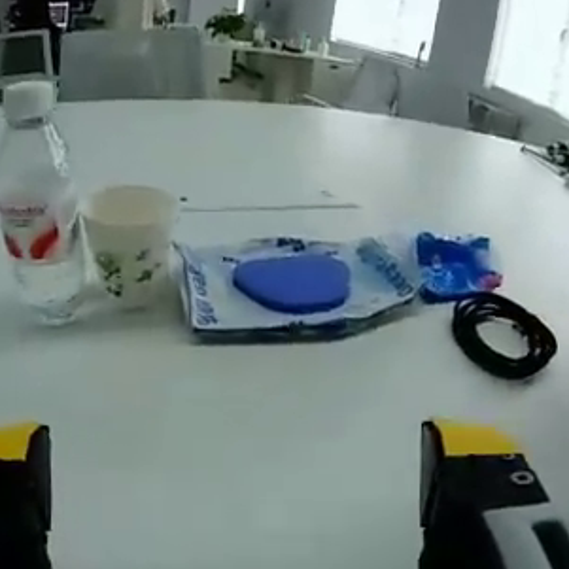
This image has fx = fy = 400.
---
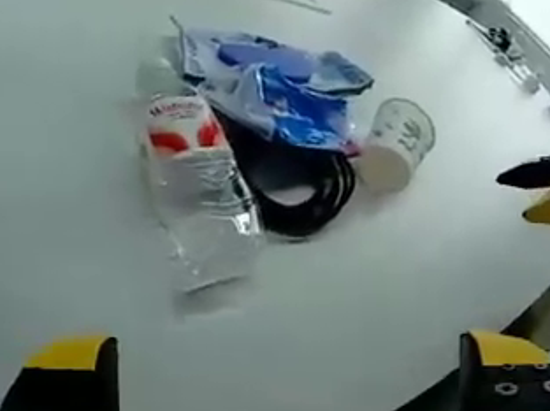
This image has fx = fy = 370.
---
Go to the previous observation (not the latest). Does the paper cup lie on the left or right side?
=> Left
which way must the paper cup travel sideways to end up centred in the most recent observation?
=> Left
